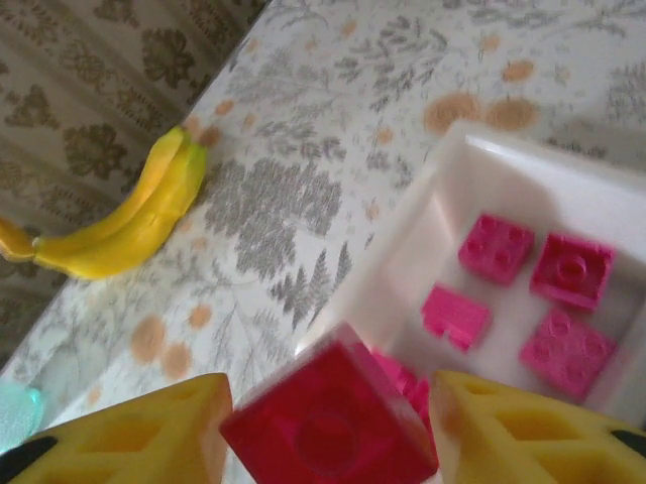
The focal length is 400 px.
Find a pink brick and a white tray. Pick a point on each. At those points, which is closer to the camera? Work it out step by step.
Pink brick: pixel (497, 247), depth ≈ 22.2 cm
White tray: pixel (482, 170), depth ≈ 19.6 cm
Compare the depths: 19.6 < 22.2
Closer: white tray
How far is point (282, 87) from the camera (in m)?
0.39
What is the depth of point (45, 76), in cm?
38.9
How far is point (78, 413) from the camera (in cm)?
33.2
